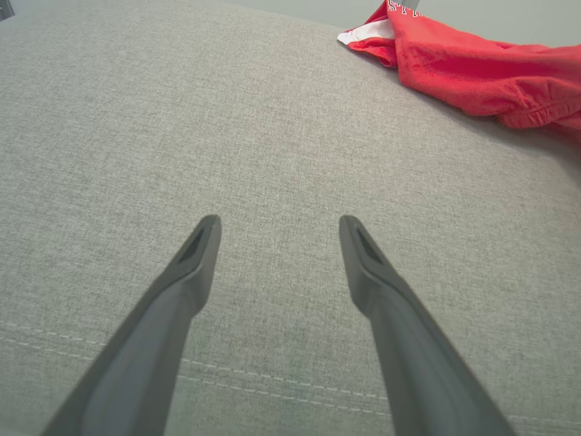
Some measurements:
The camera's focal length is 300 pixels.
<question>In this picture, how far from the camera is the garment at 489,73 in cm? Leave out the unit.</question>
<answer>25.8</answer>
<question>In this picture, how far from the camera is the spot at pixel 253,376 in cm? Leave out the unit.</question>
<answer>14.4</answer>
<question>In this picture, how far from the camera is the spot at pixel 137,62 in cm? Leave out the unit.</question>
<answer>24.0</answer>
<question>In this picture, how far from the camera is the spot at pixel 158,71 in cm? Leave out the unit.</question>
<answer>23.6</answer>
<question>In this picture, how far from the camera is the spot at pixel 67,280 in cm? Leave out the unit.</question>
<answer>14.1</answer>
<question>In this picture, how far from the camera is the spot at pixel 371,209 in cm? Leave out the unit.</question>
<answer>19.3</answer>
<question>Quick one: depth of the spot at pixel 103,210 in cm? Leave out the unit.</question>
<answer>15.9</answer>
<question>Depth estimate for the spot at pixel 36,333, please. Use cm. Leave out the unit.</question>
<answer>13.3</answer>
